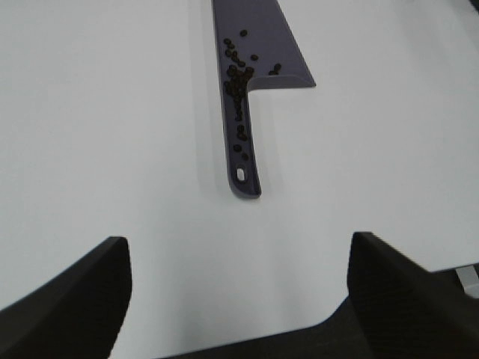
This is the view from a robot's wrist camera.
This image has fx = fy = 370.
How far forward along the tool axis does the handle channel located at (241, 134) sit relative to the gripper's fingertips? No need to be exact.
27 centimetres along the approach axis.
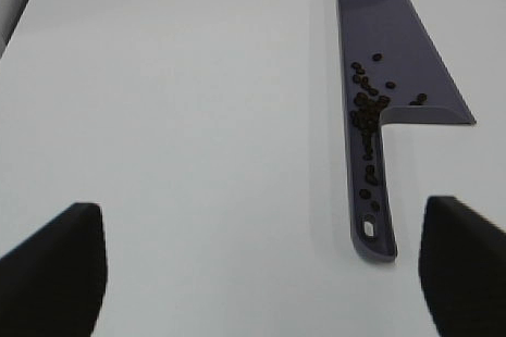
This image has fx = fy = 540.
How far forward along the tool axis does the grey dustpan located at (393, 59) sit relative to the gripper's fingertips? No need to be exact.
40 centimetres along the approach axis.
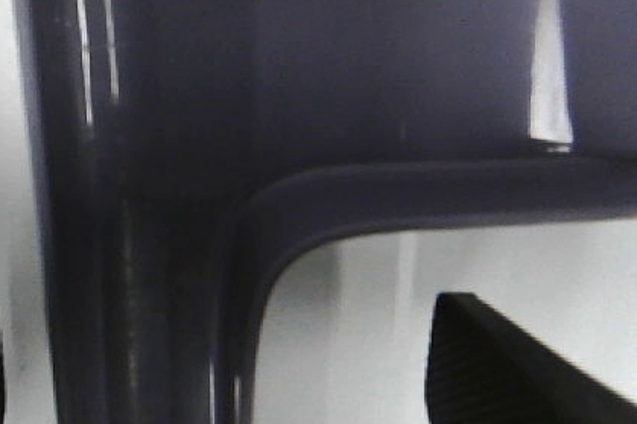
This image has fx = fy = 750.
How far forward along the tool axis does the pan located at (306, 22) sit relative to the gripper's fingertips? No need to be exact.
2 centimetres along the approach axis.
